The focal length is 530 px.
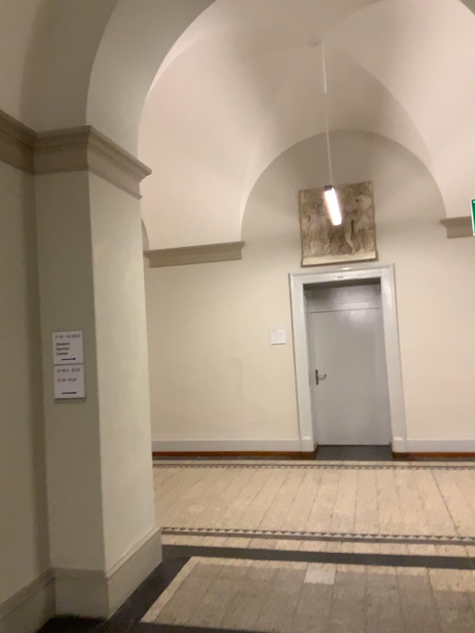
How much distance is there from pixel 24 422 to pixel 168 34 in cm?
292

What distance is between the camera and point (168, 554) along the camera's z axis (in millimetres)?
4070

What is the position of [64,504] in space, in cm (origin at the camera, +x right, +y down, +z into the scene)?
(-106, 120, 324)

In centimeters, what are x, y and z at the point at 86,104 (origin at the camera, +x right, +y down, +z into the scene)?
(-98, -134, 342)

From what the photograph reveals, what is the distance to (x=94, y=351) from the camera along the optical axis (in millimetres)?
3271

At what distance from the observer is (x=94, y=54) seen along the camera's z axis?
3.40 meters

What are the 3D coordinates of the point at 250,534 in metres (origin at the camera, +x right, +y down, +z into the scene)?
(0.11, 1.89, 4.41)

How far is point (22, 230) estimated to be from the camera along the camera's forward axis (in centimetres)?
328

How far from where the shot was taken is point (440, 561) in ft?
12.2

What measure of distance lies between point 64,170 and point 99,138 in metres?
0.40

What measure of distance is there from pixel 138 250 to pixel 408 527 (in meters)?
3.14

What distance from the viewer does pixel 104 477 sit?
3268 mm

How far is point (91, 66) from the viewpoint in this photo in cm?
341

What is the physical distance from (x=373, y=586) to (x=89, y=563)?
5.93 ft

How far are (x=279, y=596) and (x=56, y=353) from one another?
2081mm

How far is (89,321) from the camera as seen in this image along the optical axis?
3264mm

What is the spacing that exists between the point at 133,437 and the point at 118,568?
2.73ft

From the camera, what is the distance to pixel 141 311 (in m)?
3.96
